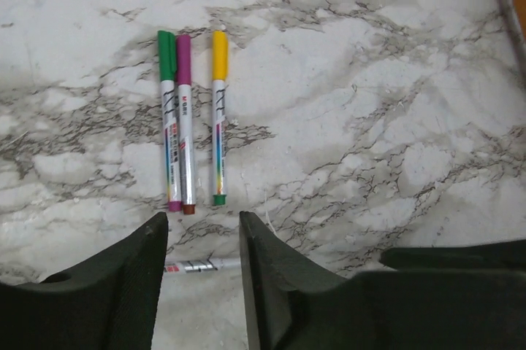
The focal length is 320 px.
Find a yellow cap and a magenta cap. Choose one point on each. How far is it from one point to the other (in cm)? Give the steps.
Yellow cap: at (219, 55), depth ≈ 25.6 cm
Magenta cap: at (183, 51), depth ≈ 24.6 cm
Gap in the image plane ≈ 2.8 cm
Depth gap = 25.6 - 24.6 = 1.0 cm
Total distance = √(gap in the image plane² + depth gap²) = √(2.8² + 1.0²) = 3.0 cm
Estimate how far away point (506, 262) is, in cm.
16.1
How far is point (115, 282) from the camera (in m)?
0.07
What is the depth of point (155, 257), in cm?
11.4
